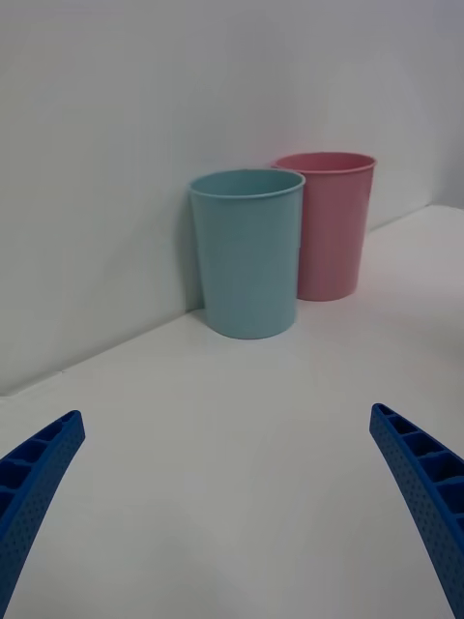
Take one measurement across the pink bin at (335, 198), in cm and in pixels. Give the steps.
Physical size ≈ 26.6 cm
Edge pixels: (324, 152), (324, 300)
Apparent size = 300 − 152 = 148 px
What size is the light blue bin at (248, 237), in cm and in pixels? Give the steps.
Physical size ≈ 26.4 cm
Edge pixels: (246, 169), (246, 338)
Apparent size = 338 − 169 = 169 px
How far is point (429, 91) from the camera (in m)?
0.856
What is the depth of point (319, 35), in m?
0.618
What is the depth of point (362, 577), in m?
0.297
